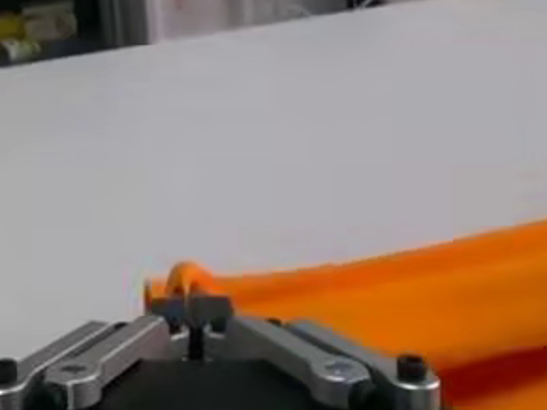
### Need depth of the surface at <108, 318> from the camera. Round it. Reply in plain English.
It's about 29 cm away.

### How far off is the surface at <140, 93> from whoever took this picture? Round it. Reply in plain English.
51 cm or so.

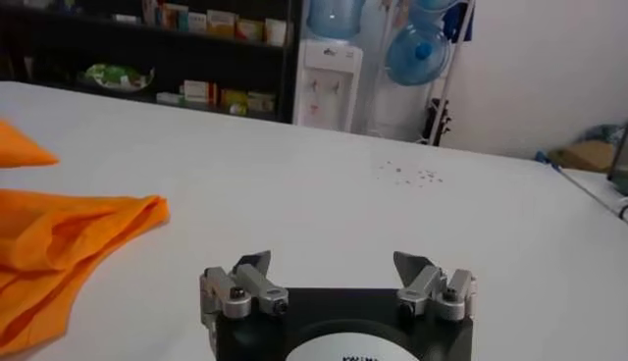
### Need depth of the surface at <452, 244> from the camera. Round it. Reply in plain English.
It's about 39 cm away.

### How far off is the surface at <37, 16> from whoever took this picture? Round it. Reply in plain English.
180 cm or so.

